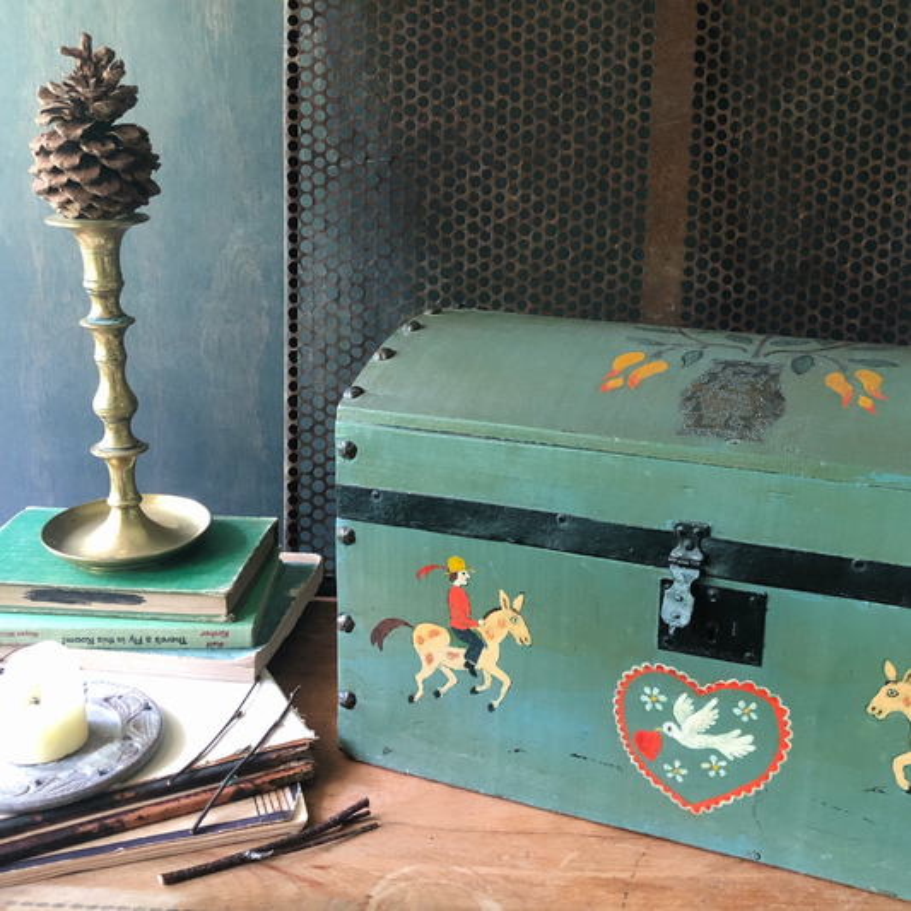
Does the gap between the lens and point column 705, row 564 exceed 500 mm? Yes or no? Yes
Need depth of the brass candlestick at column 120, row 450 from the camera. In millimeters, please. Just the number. 1080
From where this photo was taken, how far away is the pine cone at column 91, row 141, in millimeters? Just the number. 1000
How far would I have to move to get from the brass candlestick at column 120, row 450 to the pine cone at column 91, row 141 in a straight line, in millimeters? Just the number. 211
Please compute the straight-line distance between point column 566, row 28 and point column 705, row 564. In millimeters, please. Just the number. 412
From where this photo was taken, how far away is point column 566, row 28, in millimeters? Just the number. 1098
